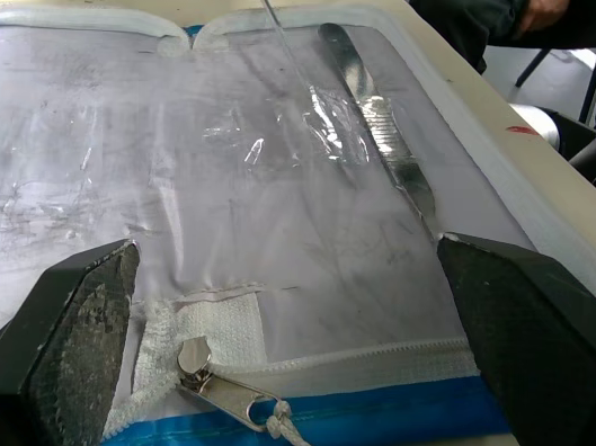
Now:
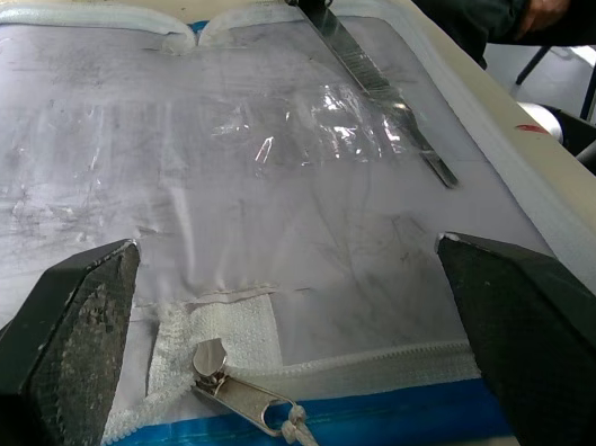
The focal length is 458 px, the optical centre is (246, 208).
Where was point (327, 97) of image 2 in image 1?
[317, 102]
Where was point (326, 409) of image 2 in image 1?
[311, 406]
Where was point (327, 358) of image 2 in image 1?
[312, 357]
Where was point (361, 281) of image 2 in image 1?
[347, 280]
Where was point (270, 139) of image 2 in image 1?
[261, 141]
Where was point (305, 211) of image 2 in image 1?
[294, 212]
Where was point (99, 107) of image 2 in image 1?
[92, 108]
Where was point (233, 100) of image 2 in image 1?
[225, 103]
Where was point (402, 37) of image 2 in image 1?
[394, 44]
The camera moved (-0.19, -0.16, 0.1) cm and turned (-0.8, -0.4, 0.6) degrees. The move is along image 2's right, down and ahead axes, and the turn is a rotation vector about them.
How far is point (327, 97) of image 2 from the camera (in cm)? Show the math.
Same point in image 1: (317, 102)
Lens distortion: small
Corrected for the turn = (317, 102) rotated by (0.8, 0.4, -0.6) degrees = (319, 94)
Disparity in x = 319 − 327 = -8 px, too small to triangulate
Depth ≈ 14.9 cm
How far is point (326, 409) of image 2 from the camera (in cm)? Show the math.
Same point in image 1: (311, 406)
Lens distortion: small
Corrected for the turn = (311, 406) rotated by (0.8, 0.4, -0.6) degrees = (316, 398)
Disparity in y = 398 − 409 = -11 px
Pixels from centre = 398 − 208 = 190 px
Depth = (focal length × move down − pixels from centre × move ahead) ÷ disparity = (458 × (-0.16) − 190 × 0.1) ÷ (-11) = (-73.28 − 19) ÷ (-11) = -92.28 ÷ (-11) = 8.4 cm
